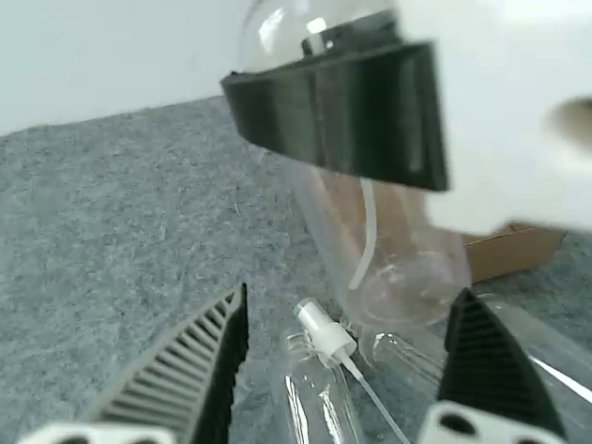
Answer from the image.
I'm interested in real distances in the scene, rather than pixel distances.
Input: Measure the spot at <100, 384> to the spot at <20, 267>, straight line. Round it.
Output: 11 centimetres
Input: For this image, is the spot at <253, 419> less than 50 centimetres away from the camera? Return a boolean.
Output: true
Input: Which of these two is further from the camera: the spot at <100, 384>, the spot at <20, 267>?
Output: the spot at <20, 267>
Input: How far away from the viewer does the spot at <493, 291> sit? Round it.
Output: 26 centimetres
